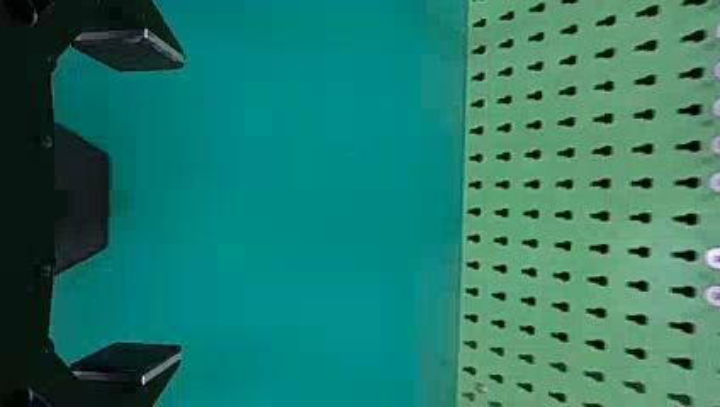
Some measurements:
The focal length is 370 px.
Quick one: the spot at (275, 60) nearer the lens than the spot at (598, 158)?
Yes.

